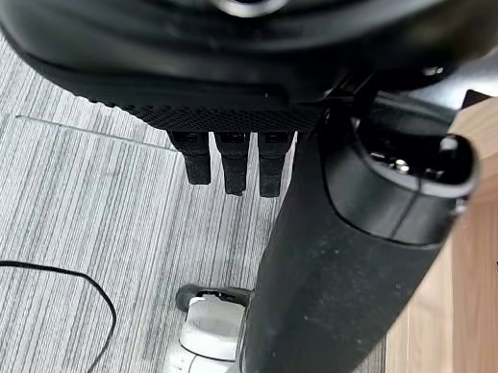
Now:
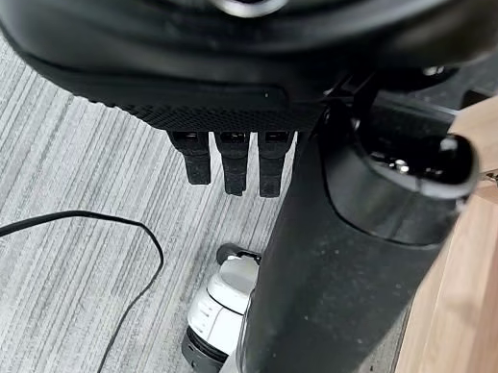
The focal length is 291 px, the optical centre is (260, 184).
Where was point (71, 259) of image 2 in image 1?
[11, 338]
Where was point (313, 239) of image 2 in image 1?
on the gripper
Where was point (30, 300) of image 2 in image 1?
out of view
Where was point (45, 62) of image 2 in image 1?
on the gripper
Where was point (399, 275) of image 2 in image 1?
on the gripper
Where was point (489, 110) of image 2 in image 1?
hidden
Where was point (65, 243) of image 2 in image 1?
[2, 322]
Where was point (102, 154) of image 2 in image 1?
[32, 214]
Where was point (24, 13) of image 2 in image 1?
on the gripper
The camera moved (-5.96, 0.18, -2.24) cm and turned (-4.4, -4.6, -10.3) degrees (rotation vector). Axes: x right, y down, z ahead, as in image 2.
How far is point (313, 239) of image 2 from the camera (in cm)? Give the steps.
In image 1: it moves with the camera, so can't triangulate
Depth: about 5.7 cm
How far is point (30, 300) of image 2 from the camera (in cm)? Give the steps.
In image 1: out of view, so can't triangulate
Depth: about 58.8 cm
